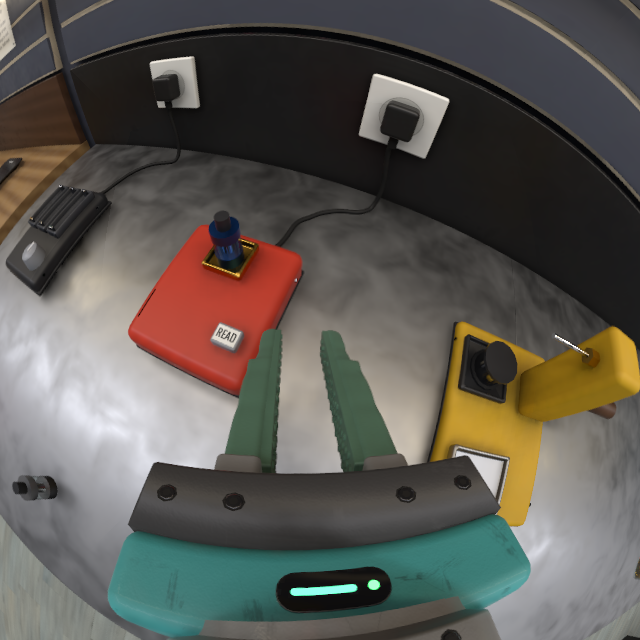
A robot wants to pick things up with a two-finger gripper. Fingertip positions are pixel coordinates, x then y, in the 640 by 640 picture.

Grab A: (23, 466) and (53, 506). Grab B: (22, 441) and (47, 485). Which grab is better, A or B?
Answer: A

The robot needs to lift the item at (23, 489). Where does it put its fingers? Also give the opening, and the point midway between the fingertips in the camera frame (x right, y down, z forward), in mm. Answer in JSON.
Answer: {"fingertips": [[33, 465], [43, 510]], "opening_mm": 46, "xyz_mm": [-273, 162, 133]}

